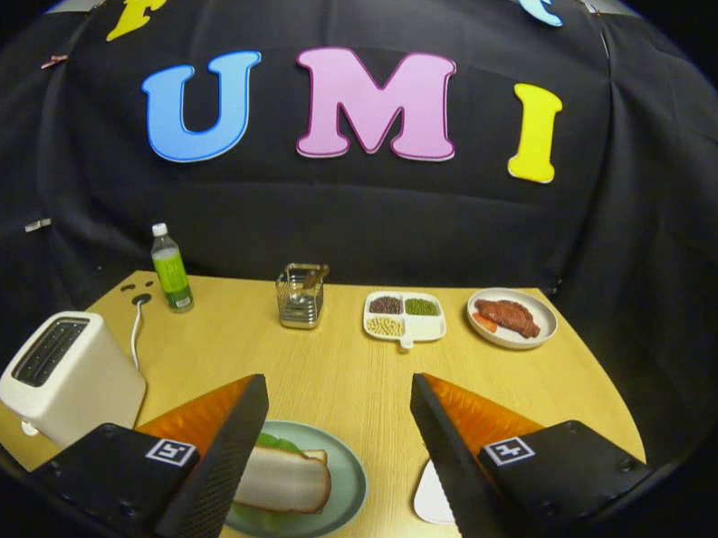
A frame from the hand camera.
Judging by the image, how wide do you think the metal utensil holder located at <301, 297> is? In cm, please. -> 8.5
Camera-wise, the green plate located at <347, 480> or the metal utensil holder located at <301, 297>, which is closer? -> green plate
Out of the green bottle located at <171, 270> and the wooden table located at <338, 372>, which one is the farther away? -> green bottle
